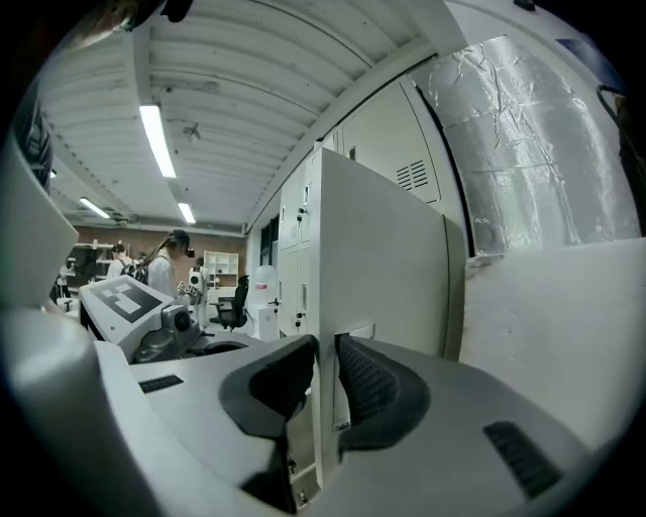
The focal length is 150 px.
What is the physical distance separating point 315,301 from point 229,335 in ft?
0.379

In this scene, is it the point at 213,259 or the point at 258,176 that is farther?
the point at 213,259

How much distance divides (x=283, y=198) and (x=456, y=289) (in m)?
1.011

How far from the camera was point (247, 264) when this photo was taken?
15.313 feet

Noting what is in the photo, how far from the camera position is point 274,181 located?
8.266 ft

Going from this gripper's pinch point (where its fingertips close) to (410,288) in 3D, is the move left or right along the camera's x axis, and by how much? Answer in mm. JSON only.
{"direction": "right", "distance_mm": 97}

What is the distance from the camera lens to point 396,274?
14.0cm

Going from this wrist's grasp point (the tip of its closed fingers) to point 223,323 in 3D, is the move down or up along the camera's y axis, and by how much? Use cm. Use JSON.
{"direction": "down", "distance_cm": 107.8}

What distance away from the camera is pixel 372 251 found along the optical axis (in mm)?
128

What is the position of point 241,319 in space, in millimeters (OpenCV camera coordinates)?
(-1466, 1057, 2395)

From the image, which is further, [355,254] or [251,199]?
[251,199]

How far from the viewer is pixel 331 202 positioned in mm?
115

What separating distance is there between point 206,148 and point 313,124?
154.3 centimetres

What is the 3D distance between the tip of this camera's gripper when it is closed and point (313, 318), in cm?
1.0

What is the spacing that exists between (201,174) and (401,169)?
3.221 m

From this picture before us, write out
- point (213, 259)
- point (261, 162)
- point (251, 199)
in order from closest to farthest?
point (261, 162)
point (251, 199)
point (213, 259)

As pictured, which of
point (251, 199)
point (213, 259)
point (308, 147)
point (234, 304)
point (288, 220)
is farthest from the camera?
point (213, 259)

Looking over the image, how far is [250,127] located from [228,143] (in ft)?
1.474

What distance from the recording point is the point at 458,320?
20.5 centimetres

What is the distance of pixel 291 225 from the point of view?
0.805m

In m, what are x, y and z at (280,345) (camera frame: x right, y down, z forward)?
(-0.029, 0.055, 0.088)

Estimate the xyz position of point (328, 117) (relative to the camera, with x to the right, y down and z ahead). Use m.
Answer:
(0.035, -1.492, 1.269)

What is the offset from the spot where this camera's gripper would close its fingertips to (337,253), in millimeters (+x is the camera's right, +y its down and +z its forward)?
(16, -57, 8)

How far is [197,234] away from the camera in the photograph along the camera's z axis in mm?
4132

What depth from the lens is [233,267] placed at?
469.7 centimetres

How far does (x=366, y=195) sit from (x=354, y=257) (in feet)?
0.189

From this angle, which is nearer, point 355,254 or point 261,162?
point 355,254
